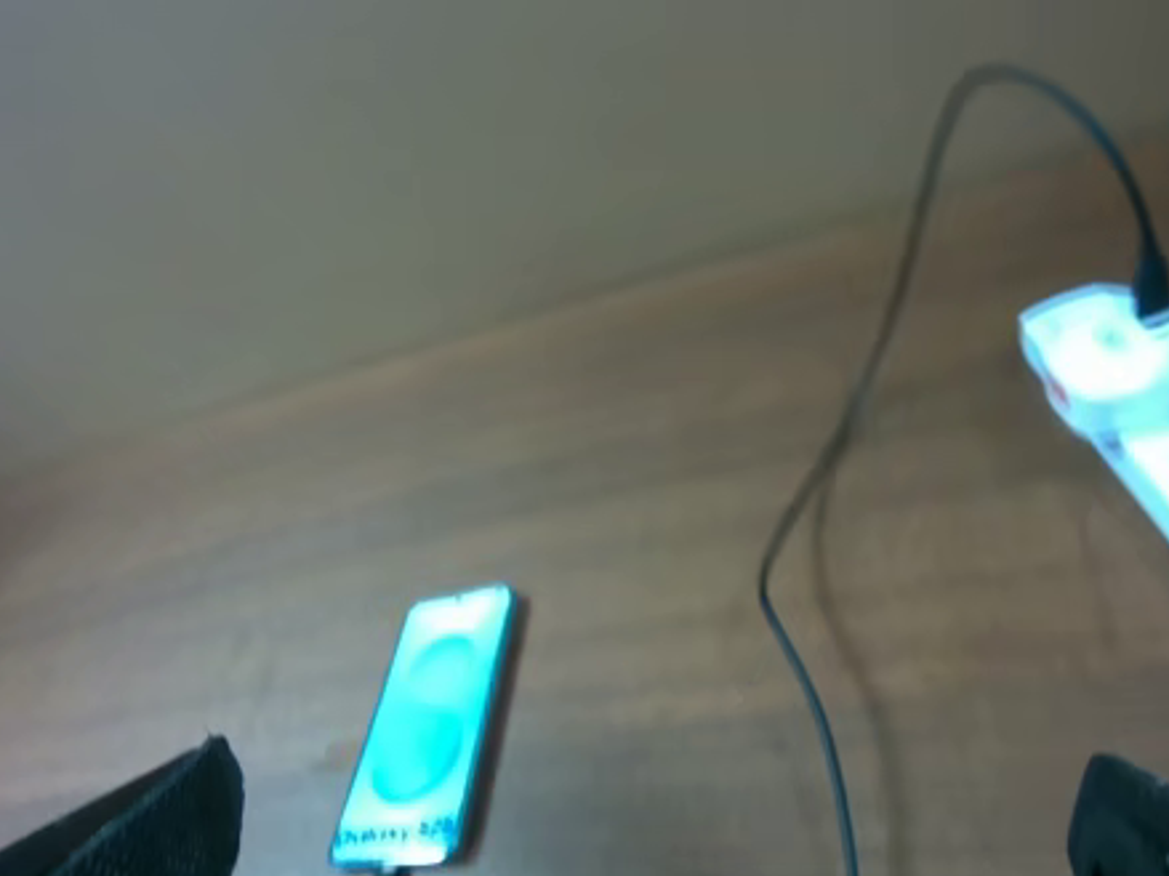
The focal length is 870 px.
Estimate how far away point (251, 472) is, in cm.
68.5
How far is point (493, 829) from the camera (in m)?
0.37
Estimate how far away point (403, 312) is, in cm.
71.7
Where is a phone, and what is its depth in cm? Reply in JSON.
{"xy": [408, 816], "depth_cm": 38.2}
